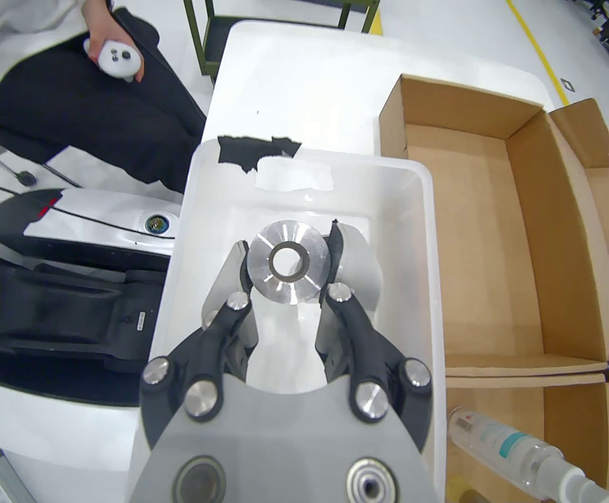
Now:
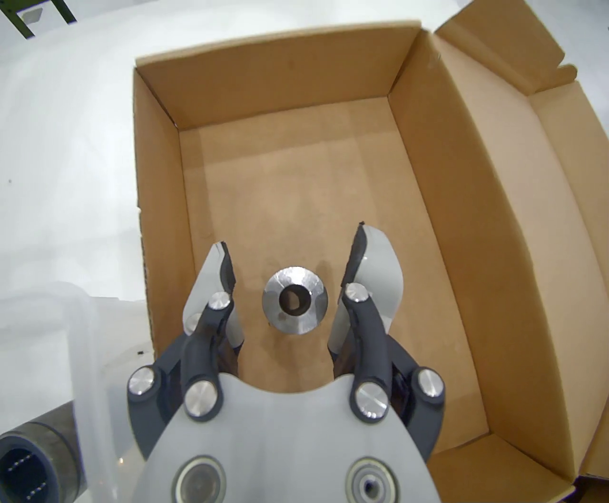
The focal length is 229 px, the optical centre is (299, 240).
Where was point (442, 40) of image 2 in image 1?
[552, 120]
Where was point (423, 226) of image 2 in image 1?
[518, 219]
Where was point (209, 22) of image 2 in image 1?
[401, 61]
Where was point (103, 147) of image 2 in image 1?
[331, 113]
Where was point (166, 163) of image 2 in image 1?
[393, 134]
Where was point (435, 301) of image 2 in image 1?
[520, 263]
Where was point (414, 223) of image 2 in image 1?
[513, 216]
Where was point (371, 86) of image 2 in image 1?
[501, 132]
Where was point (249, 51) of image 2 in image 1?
[459, 92]
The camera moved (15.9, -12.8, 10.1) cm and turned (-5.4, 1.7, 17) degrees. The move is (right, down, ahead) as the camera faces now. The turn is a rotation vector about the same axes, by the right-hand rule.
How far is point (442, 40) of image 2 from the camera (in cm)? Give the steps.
Same point in image 1: (552, 120)
Lens distortion: too large to triangulate
Estimated depth ≈ 15.9 cm
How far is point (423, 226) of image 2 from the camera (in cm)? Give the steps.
Same point in image 1: (518, 219)
Lens distortion: too large to triangulate
Estimated depth ≈ 19.0 cm
